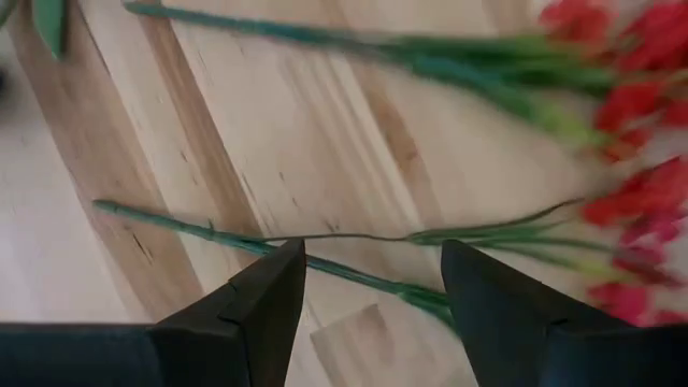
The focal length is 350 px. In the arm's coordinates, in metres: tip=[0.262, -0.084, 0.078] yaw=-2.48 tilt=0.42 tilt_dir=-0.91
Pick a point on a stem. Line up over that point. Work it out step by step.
Stem: pixel (359, 275)
Spot straight below the gripper: (364, 241)
Error right in the picture ≈ -0.003 m
Error up in the picture ≈ -0.020 m
Picture right, in the arm's axes = (cos(yaw), sin(yaw)) = (cos(-2.48), sin(-2.48)) = (-0.789, -0.614)
Picture up, in the arm's axes = (-sin(yaw), cos(yaw)) = (0.614, -0.789)
Move = error right * picture right + error up * picture up = -0.003 * (-0.789, -0.614) + (-0.020) * (0.614, -0.789) = (-0.010, 0.018) m
Target = tip + move = (0.262, -0.084) + (-0.010, 0.018) = (0.252, -0.066) m
Distance to move = sqrt((-0.010)^2 + 0.018^2) = 0.021 m
Lined up before the move (within 0.02 m)? 0.021 >= 0.02, so no
